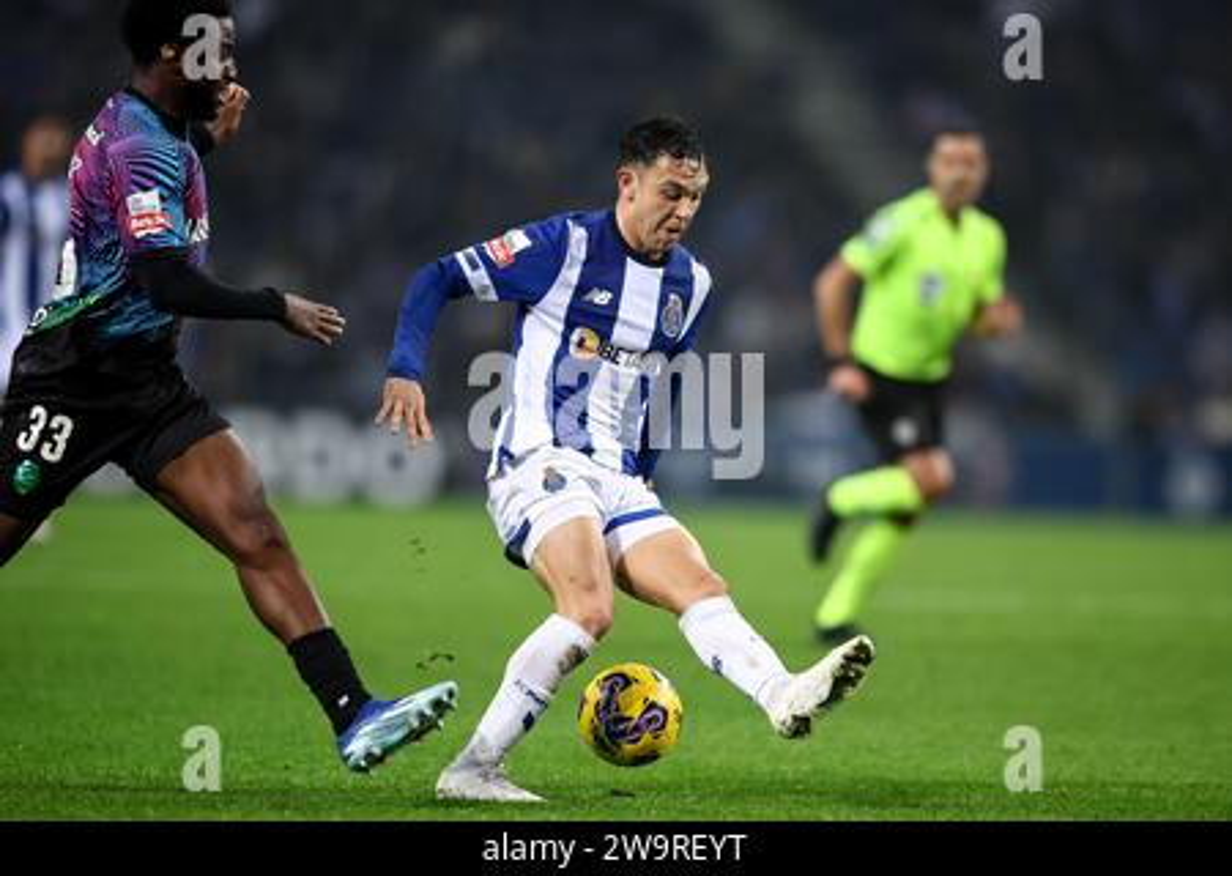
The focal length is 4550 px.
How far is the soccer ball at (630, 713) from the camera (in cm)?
1310.9
